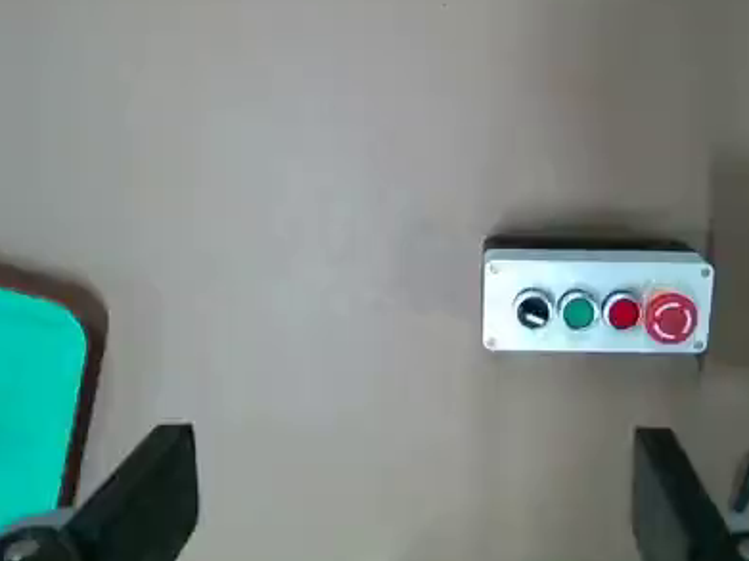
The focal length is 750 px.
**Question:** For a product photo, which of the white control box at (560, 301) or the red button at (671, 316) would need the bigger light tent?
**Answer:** The white control box.

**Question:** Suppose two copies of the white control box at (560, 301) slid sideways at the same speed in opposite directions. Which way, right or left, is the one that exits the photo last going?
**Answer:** Left.

